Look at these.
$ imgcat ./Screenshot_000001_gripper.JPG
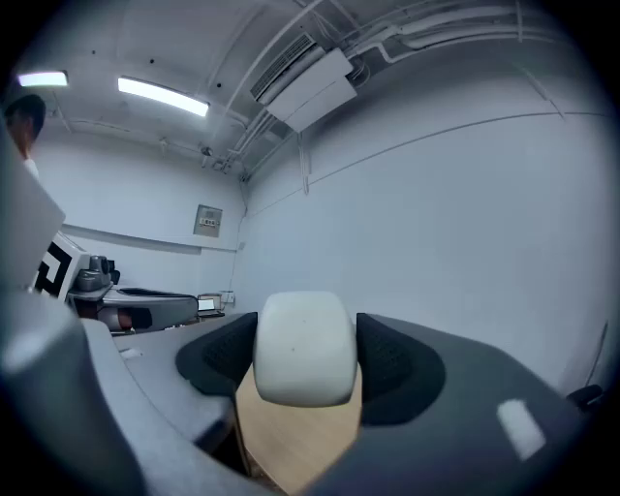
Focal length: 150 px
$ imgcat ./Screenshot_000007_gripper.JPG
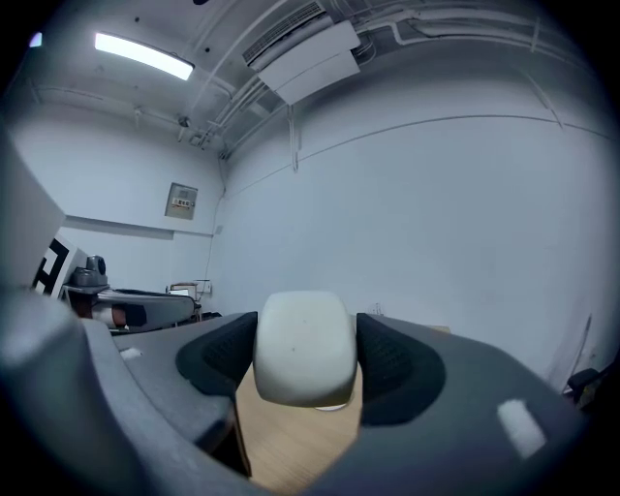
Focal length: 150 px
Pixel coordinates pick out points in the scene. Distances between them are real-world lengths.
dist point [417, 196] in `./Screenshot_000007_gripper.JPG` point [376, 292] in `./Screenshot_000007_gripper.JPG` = 0.62 m
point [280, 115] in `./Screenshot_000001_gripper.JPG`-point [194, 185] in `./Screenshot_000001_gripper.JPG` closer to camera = point [280, 115] in `./Screenshot_000001_gripper.JPG`
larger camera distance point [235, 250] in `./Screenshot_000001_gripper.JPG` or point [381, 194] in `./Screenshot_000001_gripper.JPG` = point [235, 250] in `./Screenshot_000001_gripper.JPG`
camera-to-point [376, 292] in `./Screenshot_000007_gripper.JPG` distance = 0.82 m
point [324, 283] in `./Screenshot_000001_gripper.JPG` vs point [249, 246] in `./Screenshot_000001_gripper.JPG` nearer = point [324, 283] in `./Screenshot_000001_gripper.JPG`
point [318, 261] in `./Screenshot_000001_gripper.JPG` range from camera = 1.28 m
